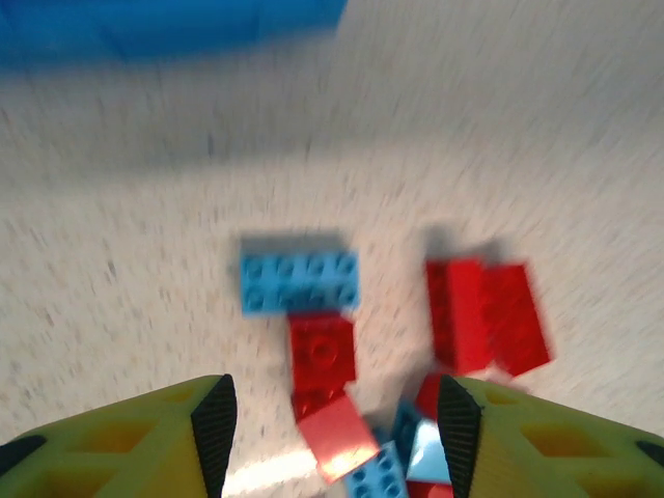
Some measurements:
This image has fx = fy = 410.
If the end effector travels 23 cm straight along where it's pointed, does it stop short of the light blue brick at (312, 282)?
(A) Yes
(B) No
(B)

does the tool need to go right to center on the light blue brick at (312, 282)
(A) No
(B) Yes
(A)

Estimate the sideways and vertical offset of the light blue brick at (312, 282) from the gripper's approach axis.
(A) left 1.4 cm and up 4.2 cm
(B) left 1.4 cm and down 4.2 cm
(B)

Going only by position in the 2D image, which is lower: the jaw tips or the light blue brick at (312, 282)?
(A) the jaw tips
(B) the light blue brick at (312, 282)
(A)

